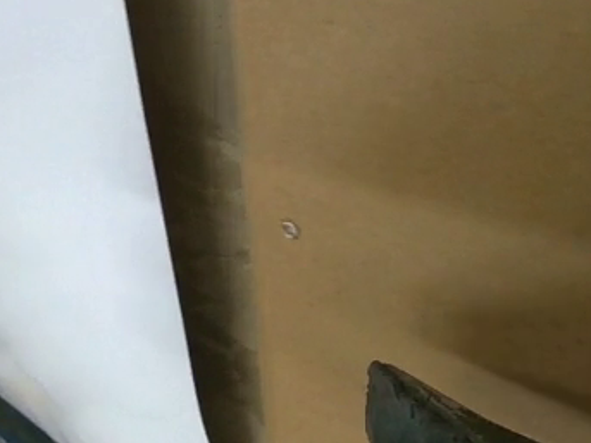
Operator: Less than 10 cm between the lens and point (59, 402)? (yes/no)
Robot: No.
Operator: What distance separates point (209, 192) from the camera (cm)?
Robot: 19.3
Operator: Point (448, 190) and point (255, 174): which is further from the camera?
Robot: point (255, 174)
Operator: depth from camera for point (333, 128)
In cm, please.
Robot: 15.6
